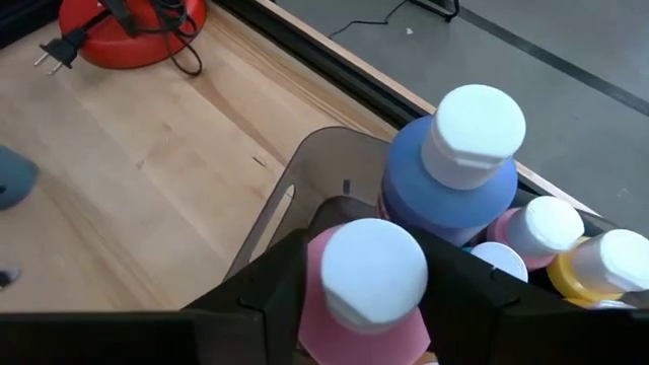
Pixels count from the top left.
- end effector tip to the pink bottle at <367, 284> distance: 0.028 metres.
